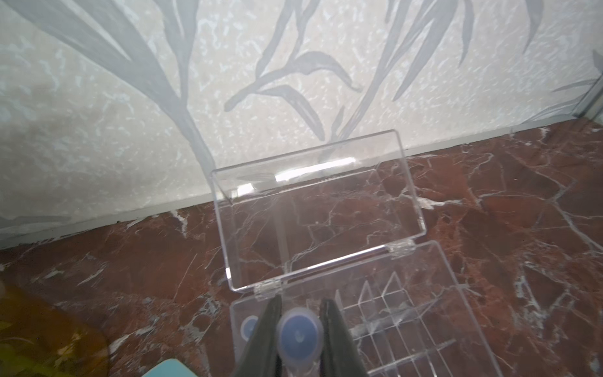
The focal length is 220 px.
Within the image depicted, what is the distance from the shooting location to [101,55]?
248mm

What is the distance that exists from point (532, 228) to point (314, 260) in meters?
0.301

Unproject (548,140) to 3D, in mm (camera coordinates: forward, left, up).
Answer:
(416, -470, 85)

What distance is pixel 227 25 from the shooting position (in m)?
0.257

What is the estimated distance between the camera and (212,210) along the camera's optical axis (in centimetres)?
35.8

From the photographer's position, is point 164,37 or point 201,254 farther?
point 201,254

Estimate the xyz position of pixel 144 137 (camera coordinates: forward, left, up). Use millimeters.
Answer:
(318, 229, 69)

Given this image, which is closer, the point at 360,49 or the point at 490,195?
the point at 360,49

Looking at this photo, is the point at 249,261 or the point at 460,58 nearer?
the point at 249,261

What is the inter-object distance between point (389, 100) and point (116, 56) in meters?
0.388

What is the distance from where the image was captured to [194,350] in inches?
9.18

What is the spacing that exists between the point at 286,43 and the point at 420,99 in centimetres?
25.8

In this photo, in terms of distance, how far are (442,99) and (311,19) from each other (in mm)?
283

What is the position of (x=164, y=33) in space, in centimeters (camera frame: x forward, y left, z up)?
(24.8, 15.7, 16.6)

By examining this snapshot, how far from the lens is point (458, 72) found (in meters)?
0.374

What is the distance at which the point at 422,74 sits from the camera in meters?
0.362

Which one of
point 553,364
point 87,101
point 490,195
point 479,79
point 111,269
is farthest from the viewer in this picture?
point 479,79

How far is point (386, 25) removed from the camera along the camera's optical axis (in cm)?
30.1

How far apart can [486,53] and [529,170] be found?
0.648ft

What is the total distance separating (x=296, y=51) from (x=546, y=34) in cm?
43.2

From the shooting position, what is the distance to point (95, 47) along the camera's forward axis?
241mm

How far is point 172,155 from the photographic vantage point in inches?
13.66

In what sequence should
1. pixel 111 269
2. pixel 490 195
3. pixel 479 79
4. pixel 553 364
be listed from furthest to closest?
pixel 479 79
pixel 490 195
pixel 111 269
pixel 553 364
